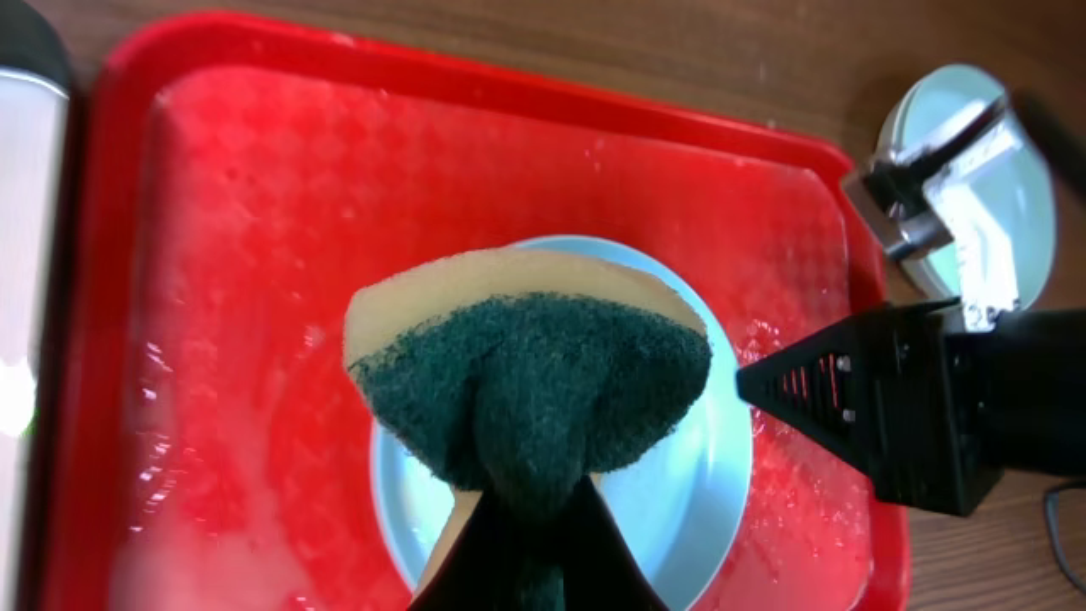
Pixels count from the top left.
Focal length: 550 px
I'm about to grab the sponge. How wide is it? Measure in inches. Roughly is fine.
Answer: The real width of the sponge is roughly 2in.
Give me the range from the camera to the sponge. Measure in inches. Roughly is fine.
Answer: The sponge is at a depth of 3in.
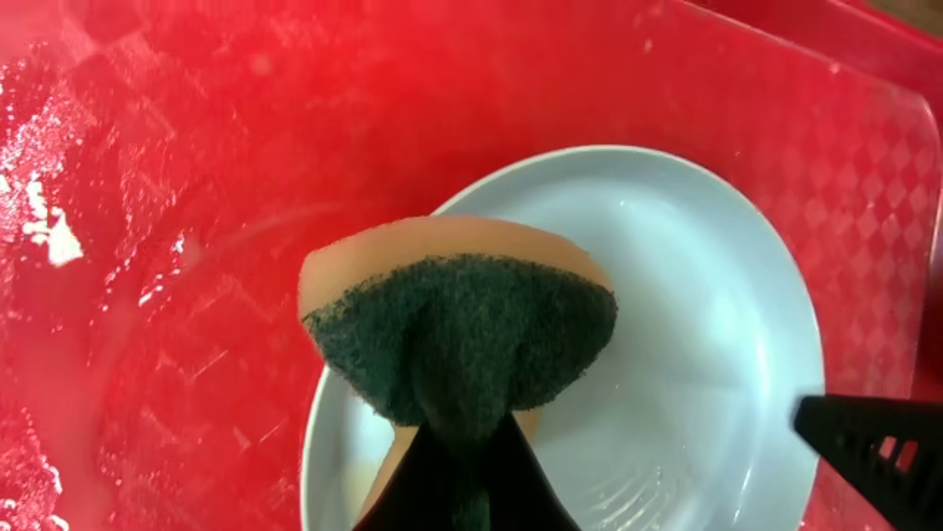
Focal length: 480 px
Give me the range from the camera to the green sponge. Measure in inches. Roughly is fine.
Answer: The green sponge is at a depth of 3in.
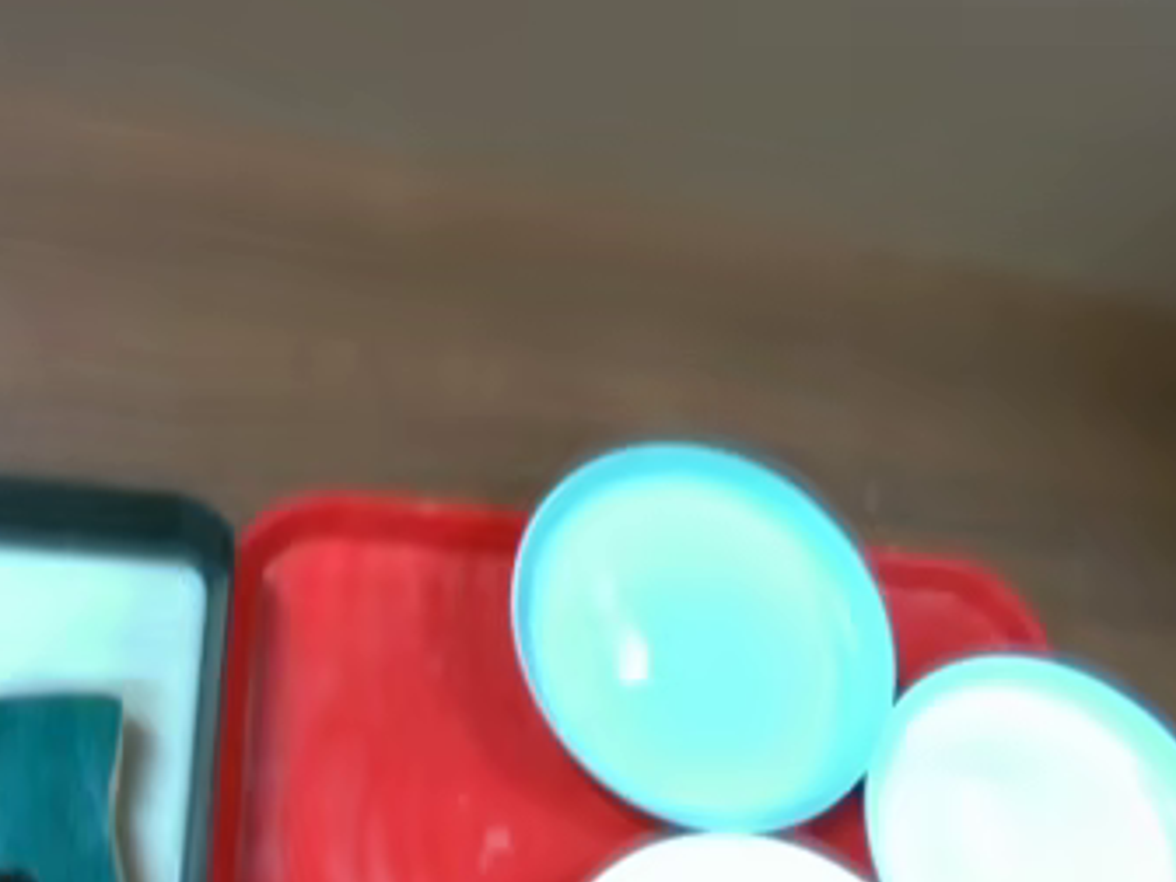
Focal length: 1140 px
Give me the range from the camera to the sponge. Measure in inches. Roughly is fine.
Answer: The sponge is at a depth of 15in.
